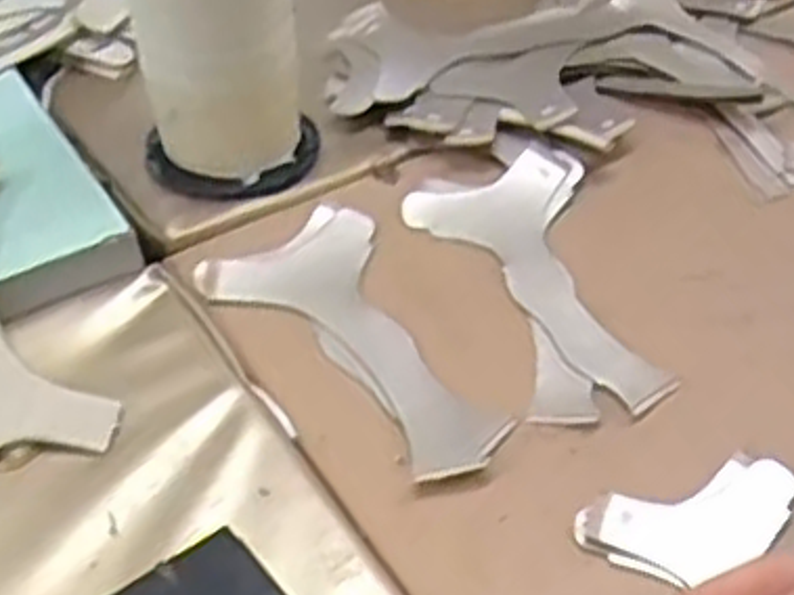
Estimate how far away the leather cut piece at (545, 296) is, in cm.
63.2
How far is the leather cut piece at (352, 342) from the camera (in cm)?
60.7
